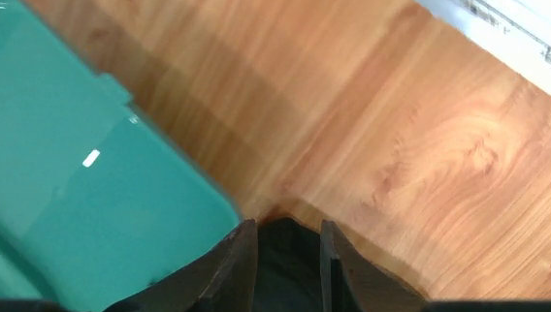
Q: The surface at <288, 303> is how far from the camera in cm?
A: 26.5 cm
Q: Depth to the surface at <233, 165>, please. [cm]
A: 31.1 cm
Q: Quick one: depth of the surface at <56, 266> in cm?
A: 27.5 cm
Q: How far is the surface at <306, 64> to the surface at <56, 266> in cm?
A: 20.8 cm
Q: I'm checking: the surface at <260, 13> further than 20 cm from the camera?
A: Yes
